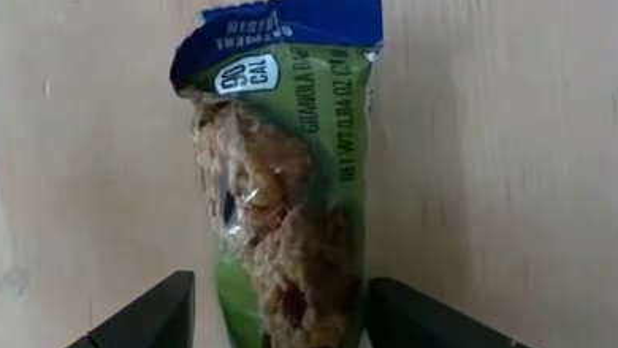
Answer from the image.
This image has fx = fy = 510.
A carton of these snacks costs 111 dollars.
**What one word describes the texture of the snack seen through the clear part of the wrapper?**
Lumpy

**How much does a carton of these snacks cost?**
111 dollars

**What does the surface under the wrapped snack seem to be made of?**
Light-coloured wood

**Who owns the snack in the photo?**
The photo doesn't show who owns it, so I can't tell.

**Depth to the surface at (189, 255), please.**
Approx. 110mm

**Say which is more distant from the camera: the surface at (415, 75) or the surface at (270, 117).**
The surface at (415, 75)

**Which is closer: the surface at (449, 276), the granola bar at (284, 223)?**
The granola bar at (284, 223)

